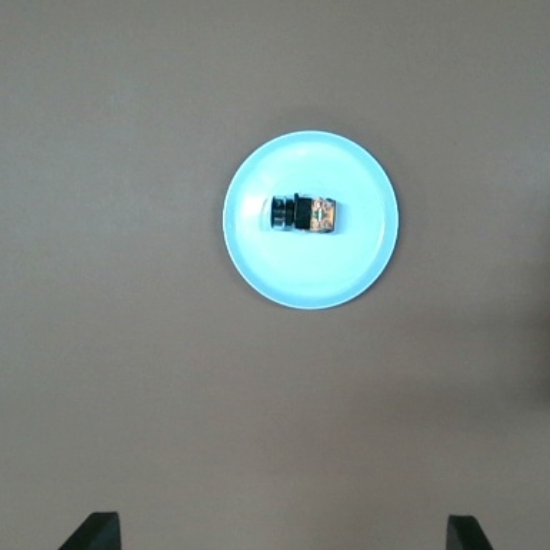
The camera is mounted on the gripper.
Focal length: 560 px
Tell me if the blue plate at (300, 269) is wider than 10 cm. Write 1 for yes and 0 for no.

1

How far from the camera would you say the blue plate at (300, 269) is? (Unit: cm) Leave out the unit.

61

